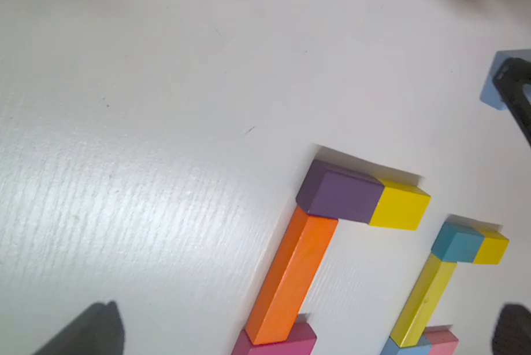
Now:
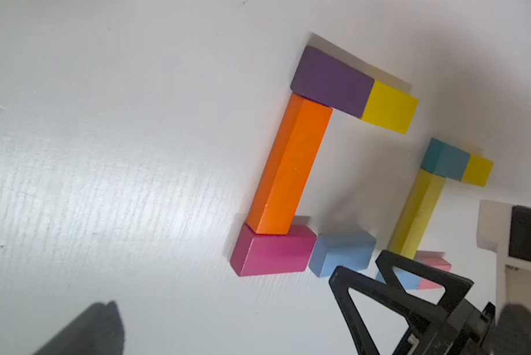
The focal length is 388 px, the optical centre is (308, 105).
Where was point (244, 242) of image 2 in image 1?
[242, 351]
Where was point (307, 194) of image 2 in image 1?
[307, 302]
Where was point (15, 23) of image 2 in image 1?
[13, 185]
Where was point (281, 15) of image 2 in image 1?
[288, 135]
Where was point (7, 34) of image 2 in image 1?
[4, 196]
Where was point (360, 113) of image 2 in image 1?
[368, 219]
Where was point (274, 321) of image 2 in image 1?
out of view
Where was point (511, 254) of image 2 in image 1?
out of view
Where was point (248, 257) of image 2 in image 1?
out of view
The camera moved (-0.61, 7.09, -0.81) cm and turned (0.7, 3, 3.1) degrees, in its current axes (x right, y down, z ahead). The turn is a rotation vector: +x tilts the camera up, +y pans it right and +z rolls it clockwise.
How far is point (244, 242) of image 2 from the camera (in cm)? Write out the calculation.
Match in image 1: (242, 351)
Lens distortion: small, but non-square pixels can throw off triangulation
Estimated depth ≈ 25.5 cm
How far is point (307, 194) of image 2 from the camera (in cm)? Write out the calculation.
Match in image 1: (307, 302)
Lens distortion: small, but non-square pixels can throw off triangulation
Estimated depth ≈ 29.1 cm
